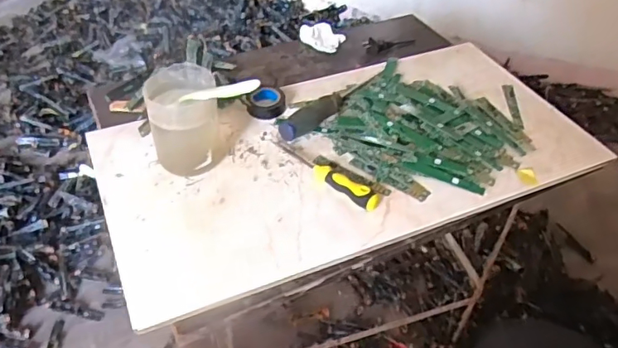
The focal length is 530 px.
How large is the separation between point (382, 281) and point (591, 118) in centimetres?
67.1

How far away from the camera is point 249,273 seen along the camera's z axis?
510 mm

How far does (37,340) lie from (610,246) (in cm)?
109.2

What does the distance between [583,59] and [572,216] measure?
431mm

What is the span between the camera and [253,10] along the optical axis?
60.60 inches

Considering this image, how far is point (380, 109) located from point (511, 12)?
2.669ft

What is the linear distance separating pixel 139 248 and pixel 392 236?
255mm

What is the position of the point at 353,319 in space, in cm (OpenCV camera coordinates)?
(7.9, 26.1, 95.7)

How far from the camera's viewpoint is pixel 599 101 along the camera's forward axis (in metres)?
1.264

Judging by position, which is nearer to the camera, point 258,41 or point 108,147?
point 108,147

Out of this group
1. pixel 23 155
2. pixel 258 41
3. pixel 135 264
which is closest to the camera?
pixel 135 264

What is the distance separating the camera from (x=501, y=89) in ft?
2.389

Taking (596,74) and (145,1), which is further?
(145,1)

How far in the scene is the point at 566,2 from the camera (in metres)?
1.249

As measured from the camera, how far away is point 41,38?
4.871 ft

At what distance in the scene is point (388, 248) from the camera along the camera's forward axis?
55.9 cm

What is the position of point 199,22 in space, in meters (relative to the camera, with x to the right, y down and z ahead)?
(-0.320, -0.440, 1.531)

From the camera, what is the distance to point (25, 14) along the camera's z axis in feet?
5.065

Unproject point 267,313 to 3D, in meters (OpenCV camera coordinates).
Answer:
(-0.075, 0.250, 0.954)

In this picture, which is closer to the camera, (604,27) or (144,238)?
(144,238)

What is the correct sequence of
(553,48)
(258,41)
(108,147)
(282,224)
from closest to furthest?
(282,224), (108,147), (553,48), (258,41)

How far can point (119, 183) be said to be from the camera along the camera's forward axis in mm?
580

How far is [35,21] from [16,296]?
3.064ft
